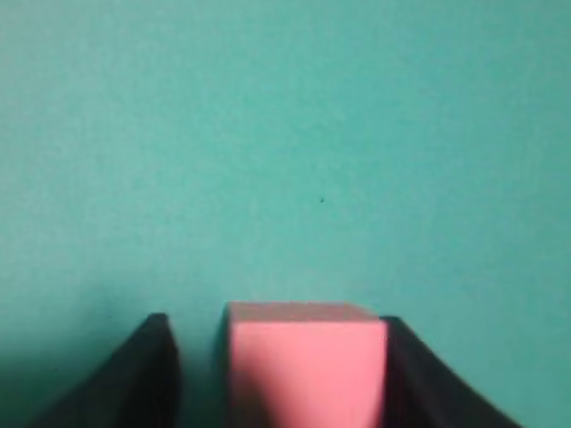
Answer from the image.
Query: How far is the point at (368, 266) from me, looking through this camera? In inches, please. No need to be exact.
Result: 5 in
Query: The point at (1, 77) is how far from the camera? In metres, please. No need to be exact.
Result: 0.12 m
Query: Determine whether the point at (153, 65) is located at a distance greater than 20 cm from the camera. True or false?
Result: false
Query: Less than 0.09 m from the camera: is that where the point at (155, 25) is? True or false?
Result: false
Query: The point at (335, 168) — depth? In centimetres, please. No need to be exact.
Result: 13 cm
